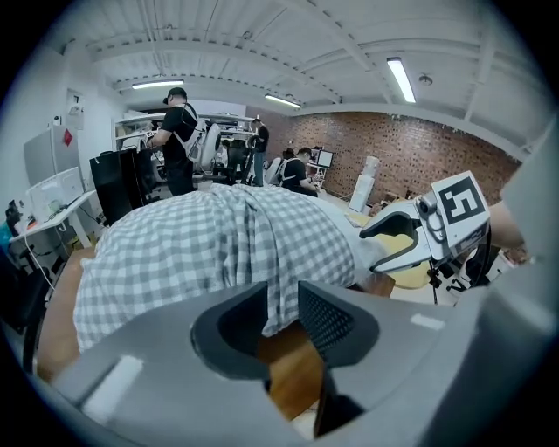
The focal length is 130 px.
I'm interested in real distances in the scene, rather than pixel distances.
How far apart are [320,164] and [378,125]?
177.1cm

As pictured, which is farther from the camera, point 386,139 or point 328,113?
point 328,113

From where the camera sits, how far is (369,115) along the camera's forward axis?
2429 millimetres

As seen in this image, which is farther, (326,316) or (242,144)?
(242,144)

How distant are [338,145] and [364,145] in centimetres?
72.7

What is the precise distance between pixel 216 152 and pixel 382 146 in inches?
129.16

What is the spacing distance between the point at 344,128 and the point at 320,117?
0.971 m

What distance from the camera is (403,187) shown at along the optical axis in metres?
2.175

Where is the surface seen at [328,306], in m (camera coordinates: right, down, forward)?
(0.028, 0.055, 0.072)

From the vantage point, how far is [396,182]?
2.279m

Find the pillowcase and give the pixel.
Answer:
(289, 253)

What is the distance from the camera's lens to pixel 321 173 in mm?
3503

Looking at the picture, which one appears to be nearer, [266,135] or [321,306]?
[321,306]

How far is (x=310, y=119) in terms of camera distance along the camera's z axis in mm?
3715

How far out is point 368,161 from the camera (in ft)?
8.108

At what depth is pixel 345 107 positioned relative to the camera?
9.208 feet

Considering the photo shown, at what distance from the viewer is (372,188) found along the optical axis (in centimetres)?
270.8

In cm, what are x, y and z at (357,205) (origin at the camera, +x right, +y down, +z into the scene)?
(161.4, -27.7, 269.3)
